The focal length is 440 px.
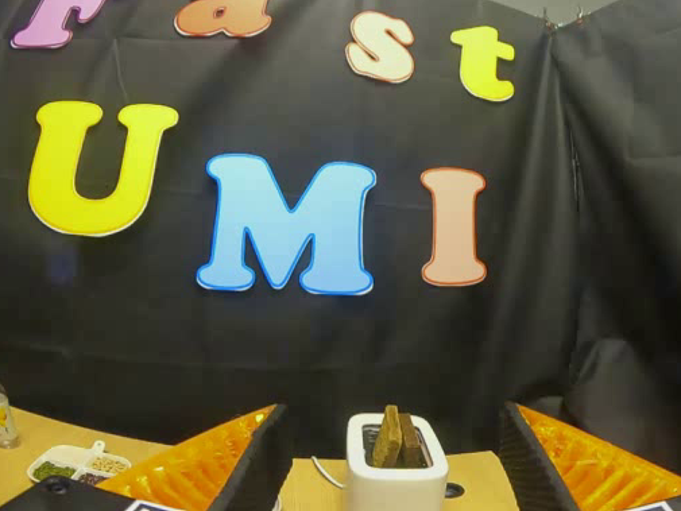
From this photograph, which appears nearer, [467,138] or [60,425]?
[60,425]

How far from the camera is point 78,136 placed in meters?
0.805

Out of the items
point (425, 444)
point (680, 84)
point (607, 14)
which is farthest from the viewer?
point (607, 14)

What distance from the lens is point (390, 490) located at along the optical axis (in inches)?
17.18

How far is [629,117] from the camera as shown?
32.86 inches

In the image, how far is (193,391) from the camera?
2.778ft

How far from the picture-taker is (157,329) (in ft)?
2.754

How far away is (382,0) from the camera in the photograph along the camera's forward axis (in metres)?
1.033

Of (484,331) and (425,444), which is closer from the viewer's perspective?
(425,444)

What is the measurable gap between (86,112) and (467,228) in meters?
0.947

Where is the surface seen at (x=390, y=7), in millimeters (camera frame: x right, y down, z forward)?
(117, -790, 1035)

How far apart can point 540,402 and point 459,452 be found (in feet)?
0.814

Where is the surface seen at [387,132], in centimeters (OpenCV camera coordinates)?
(10.7, -32.8, 98.4)

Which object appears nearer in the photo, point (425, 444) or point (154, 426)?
point (425, 444)

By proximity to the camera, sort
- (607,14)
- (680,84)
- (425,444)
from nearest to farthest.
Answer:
(425,444) → (680,84) → (607,14)

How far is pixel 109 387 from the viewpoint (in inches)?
31.70

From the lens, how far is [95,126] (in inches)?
32.57

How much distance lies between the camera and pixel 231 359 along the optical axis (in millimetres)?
871

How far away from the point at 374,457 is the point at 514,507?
10.90 inches

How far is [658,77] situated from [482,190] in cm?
57.0

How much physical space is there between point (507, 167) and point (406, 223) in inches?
13.23

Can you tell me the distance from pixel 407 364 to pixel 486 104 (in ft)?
2.582

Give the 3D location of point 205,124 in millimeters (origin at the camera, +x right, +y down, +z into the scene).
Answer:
(-305, -319, 890)
